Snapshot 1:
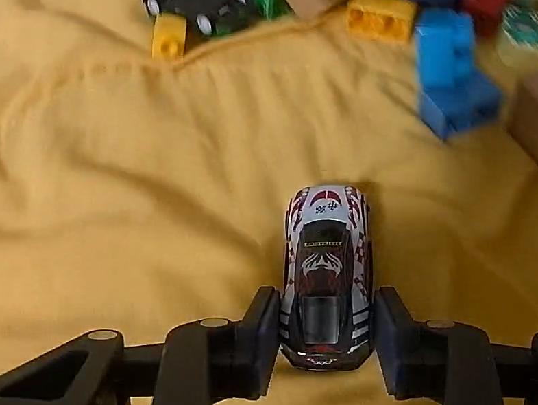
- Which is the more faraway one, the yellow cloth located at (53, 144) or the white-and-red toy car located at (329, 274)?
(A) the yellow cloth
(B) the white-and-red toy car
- (A)
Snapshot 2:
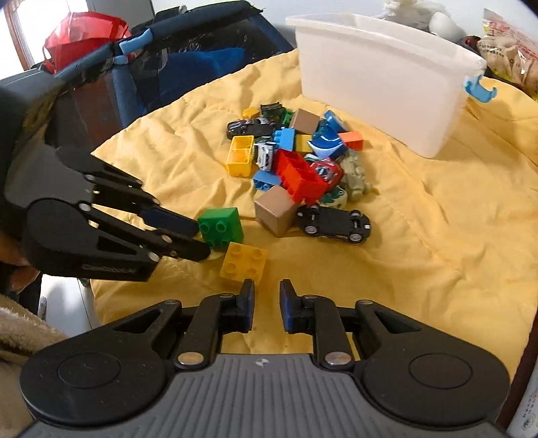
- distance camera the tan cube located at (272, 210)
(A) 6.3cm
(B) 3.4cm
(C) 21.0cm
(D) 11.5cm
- (C)
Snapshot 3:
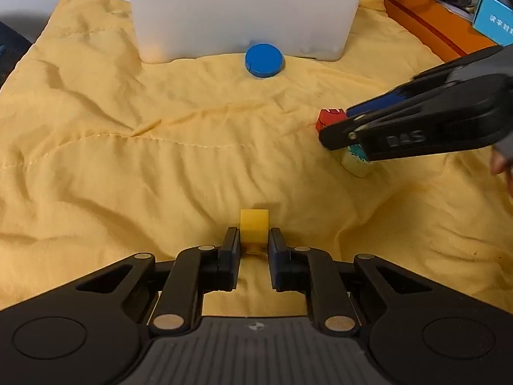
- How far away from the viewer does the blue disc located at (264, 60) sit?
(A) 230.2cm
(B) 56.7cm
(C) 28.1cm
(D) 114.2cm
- (C)
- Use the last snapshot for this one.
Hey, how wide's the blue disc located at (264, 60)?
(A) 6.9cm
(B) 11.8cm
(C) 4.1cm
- (C)
